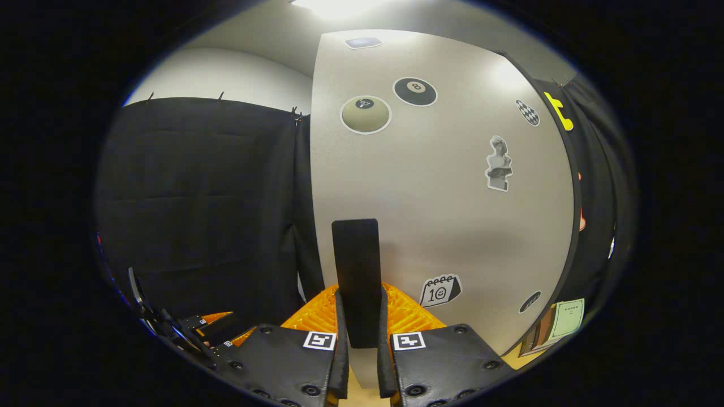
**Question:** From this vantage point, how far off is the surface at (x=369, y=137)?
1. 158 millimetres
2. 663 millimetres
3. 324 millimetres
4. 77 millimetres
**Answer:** 1

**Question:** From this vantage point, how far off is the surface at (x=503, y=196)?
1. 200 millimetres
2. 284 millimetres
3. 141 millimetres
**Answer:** 3

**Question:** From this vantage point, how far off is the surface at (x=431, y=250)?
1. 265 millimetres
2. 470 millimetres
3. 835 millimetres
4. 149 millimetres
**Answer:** 4

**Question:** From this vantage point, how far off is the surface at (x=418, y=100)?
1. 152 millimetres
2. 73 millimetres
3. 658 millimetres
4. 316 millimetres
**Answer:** 1

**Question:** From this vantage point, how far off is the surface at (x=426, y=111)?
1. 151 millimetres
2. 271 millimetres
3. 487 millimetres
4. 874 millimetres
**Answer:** 1

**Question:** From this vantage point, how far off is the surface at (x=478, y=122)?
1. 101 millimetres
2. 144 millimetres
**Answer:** 2

